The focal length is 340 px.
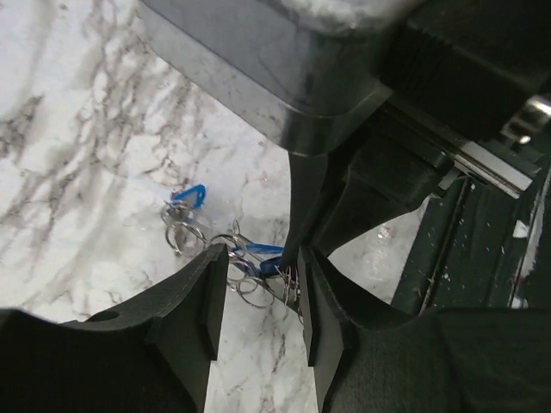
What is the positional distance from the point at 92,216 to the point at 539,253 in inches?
15.53

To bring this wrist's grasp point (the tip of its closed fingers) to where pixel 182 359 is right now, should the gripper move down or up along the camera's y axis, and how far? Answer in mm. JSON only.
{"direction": "down", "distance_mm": 19}

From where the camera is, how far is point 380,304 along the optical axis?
0.083 metres

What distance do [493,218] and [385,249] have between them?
106mm

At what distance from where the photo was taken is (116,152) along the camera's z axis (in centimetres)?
31.1

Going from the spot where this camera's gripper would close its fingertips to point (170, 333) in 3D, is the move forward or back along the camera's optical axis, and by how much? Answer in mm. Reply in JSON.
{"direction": "back", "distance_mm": 72}

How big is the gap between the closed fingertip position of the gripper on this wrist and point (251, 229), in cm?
14.8

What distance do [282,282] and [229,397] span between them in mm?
133

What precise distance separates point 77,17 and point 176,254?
274 mm

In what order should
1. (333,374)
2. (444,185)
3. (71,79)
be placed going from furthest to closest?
(71,79) > (444,185) > (333,374)

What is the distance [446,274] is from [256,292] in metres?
0.165

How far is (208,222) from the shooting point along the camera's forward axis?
297mm

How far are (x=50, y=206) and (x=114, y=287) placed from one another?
0.316 feet

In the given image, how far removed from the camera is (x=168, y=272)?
0.286 m

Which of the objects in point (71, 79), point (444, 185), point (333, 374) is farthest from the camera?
point (71, 79)

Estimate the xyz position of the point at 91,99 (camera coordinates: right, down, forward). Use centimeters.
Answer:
(-18.1, -10.8, 32.4)

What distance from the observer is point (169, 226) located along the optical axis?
29.5 cm

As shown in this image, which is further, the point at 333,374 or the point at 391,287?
the point at 391,287

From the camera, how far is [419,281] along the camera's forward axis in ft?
0.953

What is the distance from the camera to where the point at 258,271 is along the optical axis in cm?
20.8

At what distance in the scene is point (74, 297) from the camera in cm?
28.0

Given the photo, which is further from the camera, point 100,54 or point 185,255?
point 100,54

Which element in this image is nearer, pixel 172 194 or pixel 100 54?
pixel 172 194

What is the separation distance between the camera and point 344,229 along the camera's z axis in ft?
0.451

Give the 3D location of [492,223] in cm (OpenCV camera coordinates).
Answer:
(19.3, 1.1, 30.2)

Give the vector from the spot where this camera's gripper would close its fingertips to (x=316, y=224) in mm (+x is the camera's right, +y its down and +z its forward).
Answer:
(24, -12, 3)

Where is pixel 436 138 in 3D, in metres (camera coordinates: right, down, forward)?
(0.041, -0.019, 0.087)
